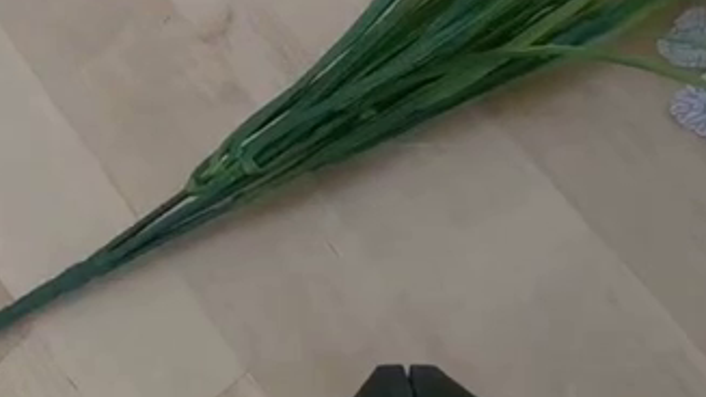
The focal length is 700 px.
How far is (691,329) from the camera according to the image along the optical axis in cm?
16.1

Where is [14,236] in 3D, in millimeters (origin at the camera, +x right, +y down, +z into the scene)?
(-103, 12, 208)

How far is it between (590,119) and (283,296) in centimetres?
9.1

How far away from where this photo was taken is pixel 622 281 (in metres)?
0.167

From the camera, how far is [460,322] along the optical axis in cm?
17.4

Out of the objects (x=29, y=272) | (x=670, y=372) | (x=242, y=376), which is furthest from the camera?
(x=29, y=272)

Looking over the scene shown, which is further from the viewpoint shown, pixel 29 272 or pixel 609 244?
pixel 29 272

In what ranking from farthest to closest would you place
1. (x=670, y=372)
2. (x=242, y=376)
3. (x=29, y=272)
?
(x=29, y=272) > (x=242, y=376) > (x=670, y=372)

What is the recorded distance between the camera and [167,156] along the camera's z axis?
0.661 ft

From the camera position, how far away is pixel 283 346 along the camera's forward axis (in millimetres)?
183

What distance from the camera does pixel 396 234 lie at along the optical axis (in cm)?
18.2

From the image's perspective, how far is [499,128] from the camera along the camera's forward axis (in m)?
0.182

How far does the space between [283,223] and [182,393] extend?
2.16 inches

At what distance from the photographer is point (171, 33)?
8.23 inches

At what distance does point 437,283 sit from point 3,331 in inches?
5.13

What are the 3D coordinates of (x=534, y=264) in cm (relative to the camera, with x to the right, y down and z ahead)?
(4.5, 1.7, 17.3)

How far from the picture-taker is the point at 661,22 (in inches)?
6.88

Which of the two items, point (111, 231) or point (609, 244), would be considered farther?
point (111, 231)

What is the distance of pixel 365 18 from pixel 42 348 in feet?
0.430

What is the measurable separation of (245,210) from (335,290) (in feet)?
0.113

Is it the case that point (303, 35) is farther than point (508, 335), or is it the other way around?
point (303, 35)

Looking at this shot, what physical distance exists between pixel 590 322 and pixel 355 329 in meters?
0.058

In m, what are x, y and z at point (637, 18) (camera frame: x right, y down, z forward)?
(0.066, -0.041, 0.166)
